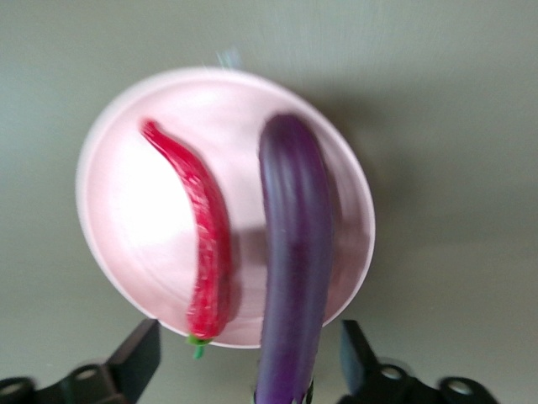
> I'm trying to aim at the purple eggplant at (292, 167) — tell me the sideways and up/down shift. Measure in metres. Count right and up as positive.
(+0.02, +0.08)
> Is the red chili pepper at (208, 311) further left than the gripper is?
yes
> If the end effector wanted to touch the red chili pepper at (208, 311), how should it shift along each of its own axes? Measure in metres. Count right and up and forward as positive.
(-0.04, -0.02, +0.07)
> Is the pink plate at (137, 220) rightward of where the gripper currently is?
no
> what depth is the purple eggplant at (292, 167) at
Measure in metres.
0.17
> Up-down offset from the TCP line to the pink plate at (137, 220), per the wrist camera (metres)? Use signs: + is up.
+0.04
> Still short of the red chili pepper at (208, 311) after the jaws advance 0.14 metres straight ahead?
no
